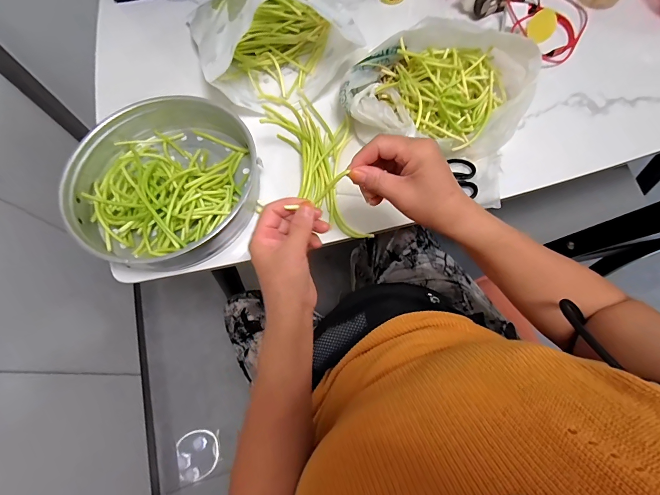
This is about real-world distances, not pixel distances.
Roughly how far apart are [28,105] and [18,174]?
249mm

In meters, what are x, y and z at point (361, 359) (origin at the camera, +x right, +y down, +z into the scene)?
(0.036, 0.128, 0.385)

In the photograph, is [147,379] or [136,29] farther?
[147,379]

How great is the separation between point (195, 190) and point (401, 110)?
31.3cm

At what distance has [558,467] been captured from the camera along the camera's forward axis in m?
0.18

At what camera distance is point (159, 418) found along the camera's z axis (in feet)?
3.57

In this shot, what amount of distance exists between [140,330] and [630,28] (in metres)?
1.47

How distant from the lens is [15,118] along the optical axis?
86.8 centimetres

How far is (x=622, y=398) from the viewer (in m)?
0.19

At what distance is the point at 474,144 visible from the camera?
0.49 m

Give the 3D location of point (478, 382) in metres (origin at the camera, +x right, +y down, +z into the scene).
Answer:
(0.110, 0.100, 0.247)

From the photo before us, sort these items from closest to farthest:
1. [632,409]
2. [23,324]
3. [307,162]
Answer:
1. [632,409]
2. [307,162]
3. [23,324]

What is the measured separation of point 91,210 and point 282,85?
13.94 inches

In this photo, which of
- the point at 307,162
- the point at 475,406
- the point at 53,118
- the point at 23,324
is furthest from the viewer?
the point at 53,118

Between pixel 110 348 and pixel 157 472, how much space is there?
402mm

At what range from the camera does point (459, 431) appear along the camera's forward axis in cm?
22.4

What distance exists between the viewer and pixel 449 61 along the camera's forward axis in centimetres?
48.0

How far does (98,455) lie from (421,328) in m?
0.93

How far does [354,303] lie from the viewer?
0.47 meters

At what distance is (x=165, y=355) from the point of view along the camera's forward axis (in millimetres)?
1156

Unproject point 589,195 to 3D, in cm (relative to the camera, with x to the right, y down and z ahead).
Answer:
(59.2, -11.9, 74.3)

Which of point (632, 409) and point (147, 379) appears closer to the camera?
point (632, 409)

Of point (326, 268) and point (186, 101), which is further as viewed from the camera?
point (326, 268)
